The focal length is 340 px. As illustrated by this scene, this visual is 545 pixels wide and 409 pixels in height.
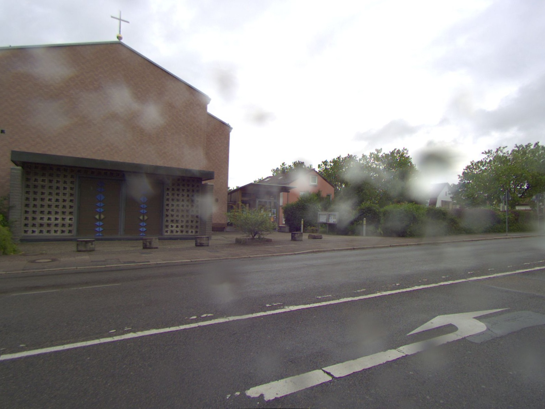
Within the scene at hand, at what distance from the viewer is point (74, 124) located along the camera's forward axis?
2063cm

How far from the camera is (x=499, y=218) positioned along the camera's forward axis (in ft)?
91.2

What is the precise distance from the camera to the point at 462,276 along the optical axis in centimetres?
725

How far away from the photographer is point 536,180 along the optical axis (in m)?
47.5

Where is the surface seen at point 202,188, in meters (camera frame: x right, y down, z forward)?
(-4.25, -0.96, 20.55)

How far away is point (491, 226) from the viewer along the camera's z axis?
1058 inches

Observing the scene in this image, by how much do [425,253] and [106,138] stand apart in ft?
64.3

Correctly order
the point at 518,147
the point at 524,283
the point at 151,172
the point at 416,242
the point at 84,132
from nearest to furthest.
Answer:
the point at 524,283 < the point at 416,242 < the point at 151,172 < the point at 84,132 < the point at 518,147

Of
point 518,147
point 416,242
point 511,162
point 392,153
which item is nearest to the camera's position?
point 416,242

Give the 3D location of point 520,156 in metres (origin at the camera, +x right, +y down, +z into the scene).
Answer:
(36.46, -6.72, 48.66)

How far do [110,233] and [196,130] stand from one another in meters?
9.91

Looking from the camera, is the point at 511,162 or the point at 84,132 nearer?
the point at 84,132

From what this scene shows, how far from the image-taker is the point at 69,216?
1742 cm

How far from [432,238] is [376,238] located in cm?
316

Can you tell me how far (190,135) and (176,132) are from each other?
3.22ft

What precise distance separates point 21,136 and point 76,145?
265 centimetres

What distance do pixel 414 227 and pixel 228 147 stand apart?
644 inches

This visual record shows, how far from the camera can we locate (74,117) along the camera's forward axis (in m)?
20.6

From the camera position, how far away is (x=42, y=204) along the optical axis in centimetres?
1676

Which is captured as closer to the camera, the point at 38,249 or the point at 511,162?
the point at 38,249

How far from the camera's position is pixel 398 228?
2135 cm

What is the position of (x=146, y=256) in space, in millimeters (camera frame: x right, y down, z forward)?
(-4176, 1672, 11208)

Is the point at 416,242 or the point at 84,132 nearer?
the point at 416,242
